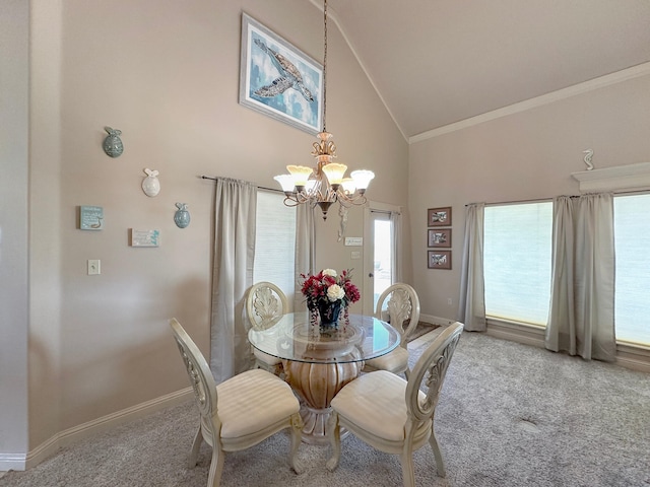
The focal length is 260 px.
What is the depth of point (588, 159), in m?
3.395
